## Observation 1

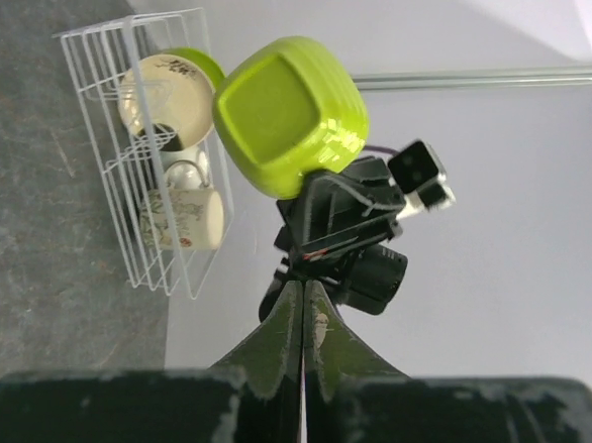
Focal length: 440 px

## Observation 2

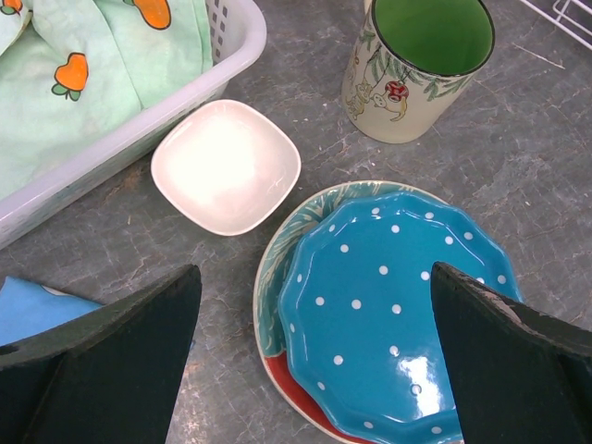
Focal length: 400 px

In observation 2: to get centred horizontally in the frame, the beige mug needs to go left.
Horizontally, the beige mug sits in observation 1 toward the left.
